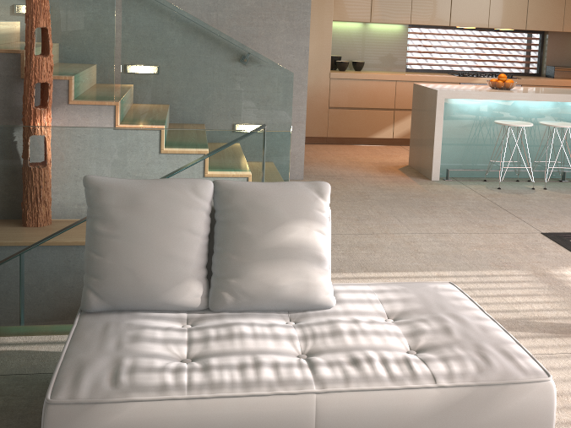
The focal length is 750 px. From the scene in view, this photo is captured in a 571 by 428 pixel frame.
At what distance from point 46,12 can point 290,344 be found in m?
3.40

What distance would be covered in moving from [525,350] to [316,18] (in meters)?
6.78

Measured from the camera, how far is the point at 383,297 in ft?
10.2

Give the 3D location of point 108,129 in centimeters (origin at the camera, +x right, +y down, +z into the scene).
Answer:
(-80, -39, 342)

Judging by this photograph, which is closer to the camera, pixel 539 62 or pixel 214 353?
pixel 214 353

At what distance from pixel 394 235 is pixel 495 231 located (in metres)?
0.81

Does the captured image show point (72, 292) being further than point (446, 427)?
Yes

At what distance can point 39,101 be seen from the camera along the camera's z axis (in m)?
5.32

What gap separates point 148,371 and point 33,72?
10.8ft

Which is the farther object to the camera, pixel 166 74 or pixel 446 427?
pixel 166 74

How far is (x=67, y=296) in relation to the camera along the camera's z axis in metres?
3.60

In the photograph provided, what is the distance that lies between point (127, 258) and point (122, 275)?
0.06m

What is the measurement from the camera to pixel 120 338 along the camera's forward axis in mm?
2632

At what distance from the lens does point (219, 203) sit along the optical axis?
2942 mm

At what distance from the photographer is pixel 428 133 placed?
24.3ft

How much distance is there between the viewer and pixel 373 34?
9532 mm

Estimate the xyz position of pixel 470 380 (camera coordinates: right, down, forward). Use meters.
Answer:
(0.59, 0.52, 2.43)

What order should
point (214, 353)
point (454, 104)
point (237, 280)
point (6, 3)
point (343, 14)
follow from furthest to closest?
point (343, 14) > point (454, 104) > point (6, 3) > point (237, 280) > point (214, 353)

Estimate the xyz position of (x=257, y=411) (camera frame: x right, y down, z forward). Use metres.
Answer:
(-0.08, 0.58, 2.33)

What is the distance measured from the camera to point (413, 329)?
2797mm

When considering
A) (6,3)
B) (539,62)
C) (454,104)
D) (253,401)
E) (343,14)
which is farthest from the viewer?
(539,62)

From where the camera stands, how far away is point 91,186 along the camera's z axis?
9.37 feet

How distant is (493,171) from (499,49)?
3.11 metres
